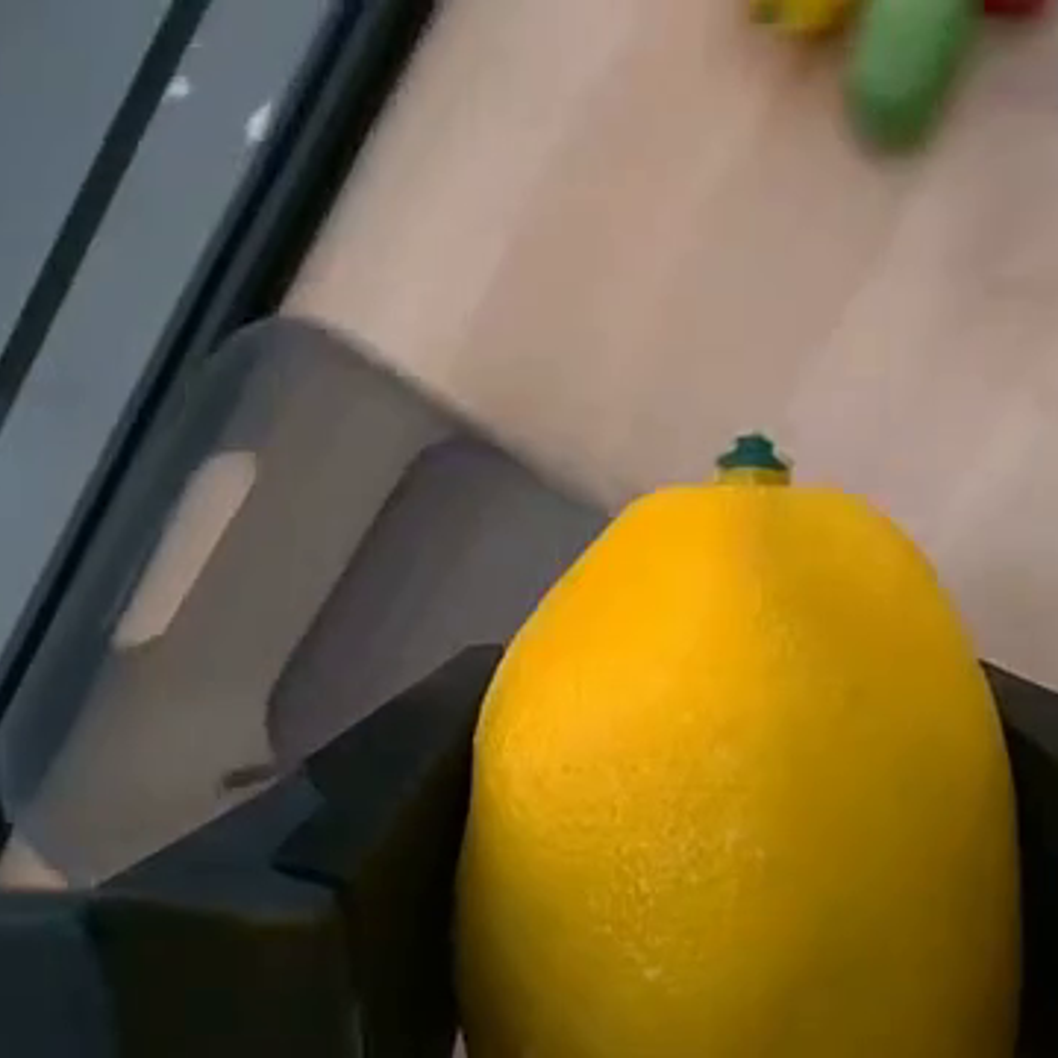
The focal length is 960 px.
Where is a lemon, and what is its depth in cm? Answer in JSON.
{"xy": [742, 877], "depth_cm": 6.5}
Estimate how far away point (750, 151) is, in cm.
26.0
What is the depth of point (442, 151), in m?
0.29
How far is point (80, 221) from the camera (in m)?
1.59
